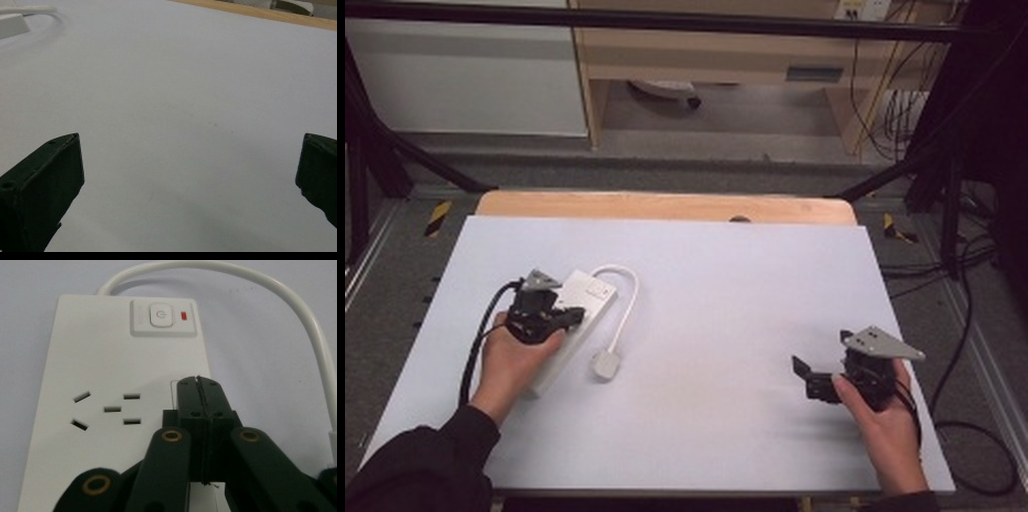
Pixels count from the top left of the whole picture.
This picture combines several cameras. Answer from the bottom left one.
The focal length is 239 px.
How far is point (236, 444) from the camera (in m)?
0.07
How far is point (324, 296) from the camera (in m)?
0.21
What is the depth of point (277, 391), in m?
0.16
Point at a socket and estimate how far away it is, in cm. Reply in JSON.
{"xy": [106, 411], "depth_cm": 11.0}
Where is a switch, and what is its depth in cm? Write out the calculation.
Position in the image: (161, 316)
Edge pixels: (150, 314), (172, 314)
Size in pixels = 172 - 150 = 22 px
Real size ≈ 1.3 cm
Distance from the camera = focal length × real size / size in pixels = 239 × 1.3 / 22 = 14.1 cm
